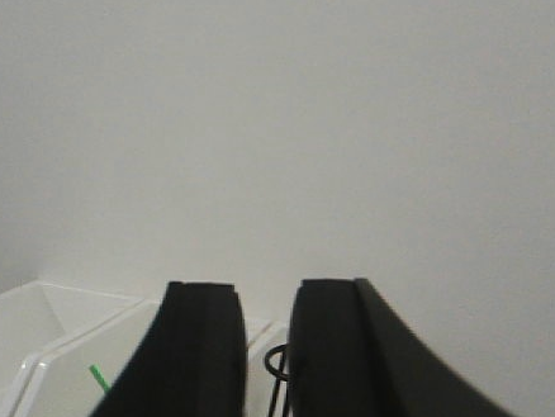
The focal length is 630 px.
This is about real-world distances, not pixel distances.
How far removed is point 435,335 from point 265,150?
25.7 centimetres

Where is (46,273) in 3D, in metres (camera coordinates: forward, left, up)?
(0.789, 0.289, -0.080)

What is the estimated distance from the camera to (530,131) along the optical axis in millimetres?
590

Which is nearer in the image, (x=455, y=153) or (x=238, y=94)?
(x=455, y=153)

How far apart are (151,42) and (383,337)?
0.660 meters

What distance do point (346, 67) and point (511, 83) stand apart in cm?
15.8

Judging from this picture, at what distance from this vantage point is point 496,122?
0.598m

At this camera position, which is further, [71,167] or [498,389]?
[71,167]

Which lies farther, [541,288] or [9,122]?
[9,122]

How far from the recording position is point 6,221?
79.8cm

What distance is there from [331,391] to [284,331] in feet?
1.995

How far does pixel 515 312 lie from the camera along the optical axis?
24.33 inches

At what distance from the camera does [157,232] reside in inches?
28.75

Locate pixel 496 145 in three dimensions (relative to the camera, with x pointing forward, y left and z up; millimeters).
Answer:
(601, -208, 61)

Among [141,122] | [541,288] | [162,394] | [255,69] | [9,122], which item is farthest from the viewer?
[9,122]

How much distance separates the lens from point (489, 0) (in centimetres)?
58.3

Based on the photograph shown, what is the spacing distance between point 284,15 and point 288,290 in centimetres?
29.7

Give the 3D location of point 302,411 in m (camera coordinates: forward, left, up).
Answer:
(0.086, -0.003, -0.027)

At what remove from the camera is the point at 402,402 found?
0.250 ft

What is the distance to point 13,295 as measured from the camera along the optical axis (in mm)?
740

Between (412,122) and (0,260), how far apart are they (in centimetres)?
54.6

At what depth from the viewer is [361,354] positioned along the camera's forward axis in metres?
0.094

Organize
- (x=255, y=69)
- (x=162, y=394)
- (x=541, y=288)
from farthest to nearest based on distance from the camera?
1. (x=255, y=69)
2. (x=541, y=288)
3. (x=162, y=394)
